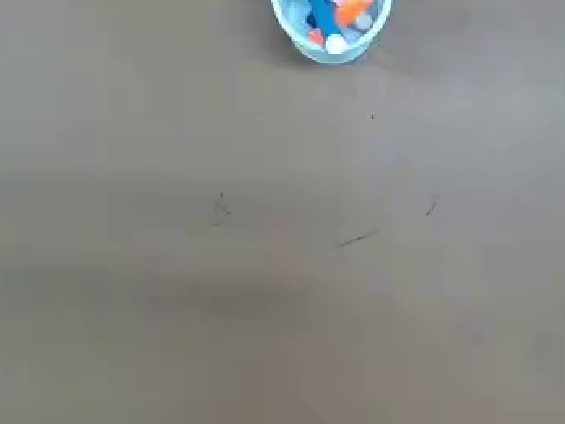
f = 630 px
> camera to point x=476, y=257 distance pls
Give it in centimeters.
Approximately 57.1 cm.
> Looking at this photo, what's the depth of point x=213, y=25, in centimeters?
57.8 cm or so.
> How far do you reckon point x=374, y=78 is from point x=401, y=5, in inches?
approx 2.7 in
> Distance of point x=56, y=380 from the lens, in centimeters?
I'd estimate 63.0 cm.
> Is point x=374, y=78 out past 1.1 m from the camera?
No
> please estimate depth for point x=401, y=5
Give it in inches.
Depth: 21.9 in.
